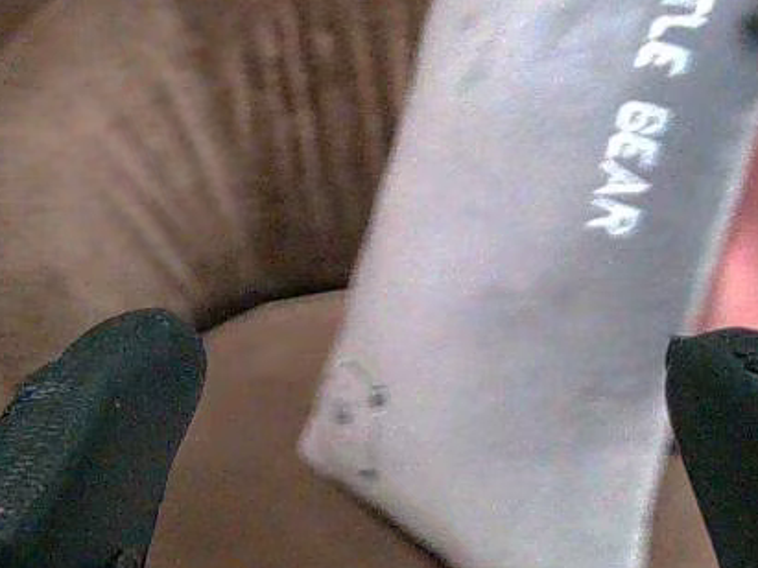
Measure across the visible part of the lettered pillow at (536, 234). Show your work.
Real size ≈ 21.2 cm
Endpoints: (378, 197), (710, 276)
Apparent size = √((710 - 378)² + (276 - 197)²) = 341 px
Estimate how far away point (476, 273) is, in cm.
44.1
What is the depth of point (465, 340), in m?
0.449
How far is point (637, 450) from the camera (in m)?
0.416
